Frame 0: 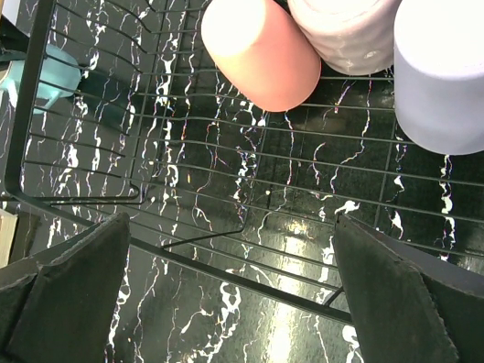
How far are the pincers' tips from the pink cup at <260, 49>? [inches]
5.9 inches
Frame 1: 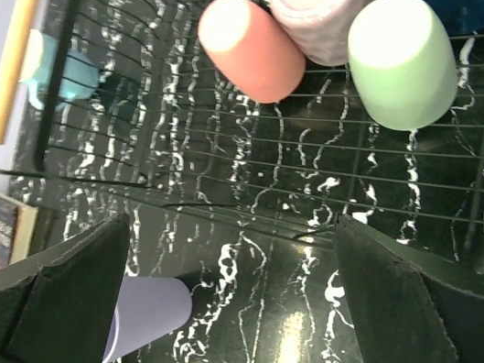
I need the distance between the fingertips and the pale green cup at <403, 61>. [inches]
6.2 inches
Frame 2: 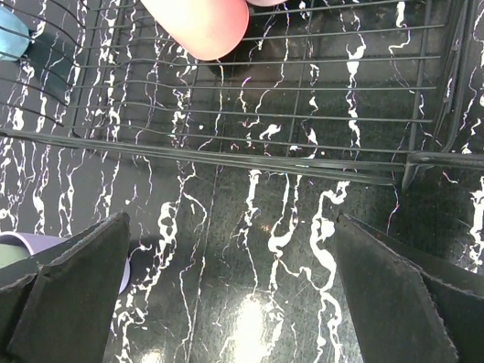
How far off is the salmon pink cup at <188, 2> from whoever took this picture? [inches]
11.9 inches
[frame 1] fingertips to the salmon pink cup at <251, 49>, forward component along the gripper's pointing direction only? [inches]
8.0 inches
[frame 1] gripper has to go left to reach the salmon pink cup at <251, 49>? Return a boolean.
false
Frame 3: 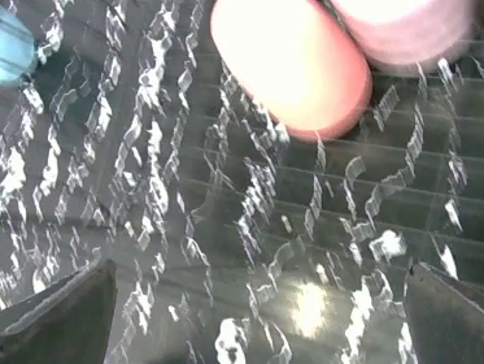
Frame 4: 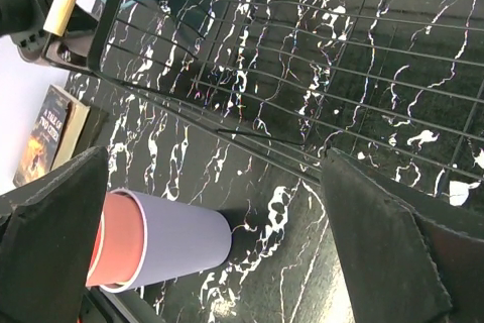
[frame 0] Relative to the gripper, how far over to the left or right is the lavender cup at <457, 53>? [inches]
right by 4.1 inches
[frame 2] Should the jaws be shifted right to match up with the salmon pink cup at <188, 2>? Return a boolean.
false
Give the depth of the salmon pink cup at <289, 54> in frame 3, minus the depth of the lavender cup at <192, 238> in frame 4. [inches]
-3.0 inches
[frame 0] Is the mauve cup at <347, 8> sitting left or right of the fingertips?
right
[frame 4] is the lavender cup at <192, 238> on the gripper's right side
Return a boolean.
false
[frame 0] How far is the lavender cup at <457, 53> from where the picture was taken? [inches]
6.3 inches
